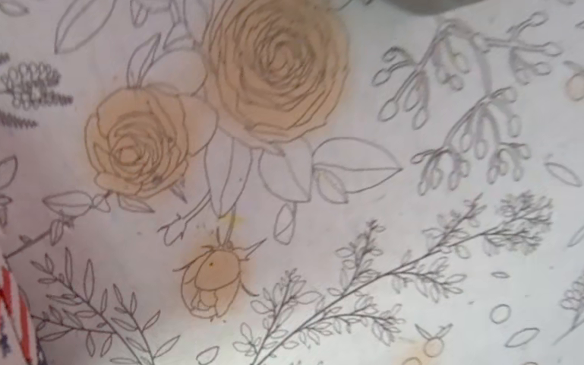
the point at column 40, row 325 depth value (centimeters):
11.4
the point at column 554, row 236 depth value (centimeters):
16.3
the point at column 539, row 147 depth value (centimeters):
15.9
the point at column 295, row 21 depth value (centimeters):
13.4
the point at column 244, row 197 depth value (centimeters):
13.1
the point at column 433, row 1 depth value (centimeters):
13.3
